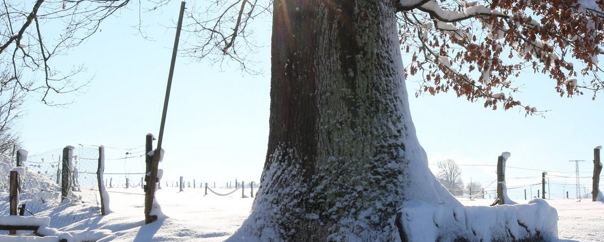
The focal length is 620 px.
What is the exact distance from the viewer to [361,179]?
182 inches

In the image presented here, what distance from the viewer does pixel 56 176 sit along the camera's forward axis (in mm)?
21899

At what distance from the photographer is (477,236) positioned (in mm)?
3623

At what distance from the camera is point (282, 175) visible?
503 cm

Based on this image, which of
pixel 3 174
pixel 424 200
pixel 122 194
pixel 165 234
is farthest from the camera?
pixel 122 194

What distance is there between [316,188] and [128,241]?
6353 mm

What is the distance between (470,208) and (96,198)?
1510cm

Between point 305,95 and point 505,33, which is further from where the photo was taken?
point 505,33

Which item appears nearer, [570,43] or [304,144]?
[304,144]

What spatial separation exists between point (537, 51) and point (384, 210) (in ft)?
10.6

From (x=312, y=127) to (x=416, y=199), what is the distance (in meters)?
1.05

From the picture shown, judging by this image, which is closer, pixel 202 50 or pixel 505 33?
pixel 505 33

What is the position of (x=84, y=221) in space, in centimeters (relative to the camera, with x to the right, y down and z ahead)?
(-479, 224, 1438)

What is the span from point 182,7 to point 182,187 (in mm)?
33399

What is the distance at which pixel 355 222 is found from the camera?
448 cm

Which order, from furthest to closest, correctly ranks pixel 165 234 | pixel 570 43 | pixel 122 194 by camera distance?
pixel 122 194 → pixel 165 234 → pixel 570 43

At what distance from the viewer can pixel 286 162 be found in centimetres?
504

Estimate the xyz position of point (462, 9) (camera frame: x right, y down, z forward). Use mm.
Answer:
(2068, -1444, 7788)

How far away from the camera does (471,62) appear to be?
25.3 feet

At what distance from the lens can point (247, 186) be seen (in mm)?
46257

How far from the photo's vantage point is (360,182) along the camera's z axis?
4.61m

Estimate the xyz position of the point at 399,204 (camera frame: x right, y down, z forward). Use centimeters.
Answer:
(73, 62, 453)

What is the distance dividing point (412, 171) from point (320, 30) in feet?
4.45
